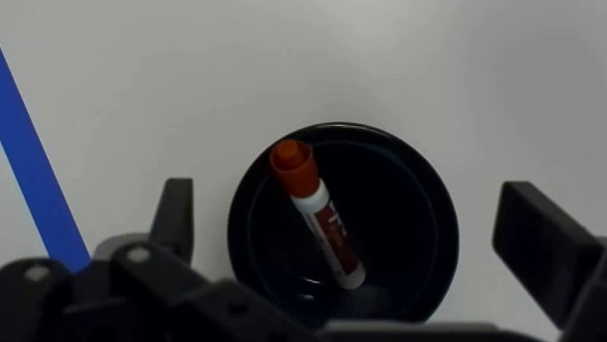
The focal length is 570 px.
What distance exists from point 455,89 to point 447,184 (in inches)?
2.29

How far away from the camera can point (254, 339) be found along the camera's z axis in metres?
0.086

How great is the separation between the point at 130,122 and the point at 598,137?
0.285m

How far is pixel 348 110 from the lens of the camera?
13.95 inches

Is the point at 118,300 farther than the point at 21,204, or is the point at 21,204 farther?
the point at 21,204

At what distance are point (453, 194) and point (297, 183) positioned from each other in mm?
144

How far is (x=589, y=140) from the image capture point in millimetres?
363

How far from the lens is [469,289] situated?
1.186ft

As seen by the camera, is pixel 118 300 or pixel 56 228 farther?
pixel 56 228

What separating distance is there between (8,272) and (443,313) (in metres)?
0.301

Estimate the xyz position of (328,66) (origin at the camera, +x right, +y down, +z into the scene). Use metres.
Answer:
(0.015, -0.065, 0.353)

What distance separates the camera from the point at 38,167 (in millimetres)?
343

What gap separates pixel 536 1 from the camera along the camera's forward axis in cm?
35.9

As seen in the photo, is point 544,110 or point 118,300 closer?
point 118,300

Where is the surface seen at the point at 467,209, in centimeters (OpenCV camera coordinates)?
(9.8, 2.3, 36.0)

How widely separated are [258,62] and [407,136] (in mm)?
102

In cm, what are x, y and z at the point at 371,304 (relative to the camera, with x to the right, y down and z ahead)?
(3.4, 6.8, 30.2)

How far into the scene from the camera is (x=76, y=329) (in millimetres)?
108

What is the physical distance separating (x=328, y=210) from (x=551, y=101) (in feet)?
0.571

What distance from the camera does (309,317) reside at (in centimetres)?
27.9

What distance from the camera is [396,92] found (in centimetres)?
35.6
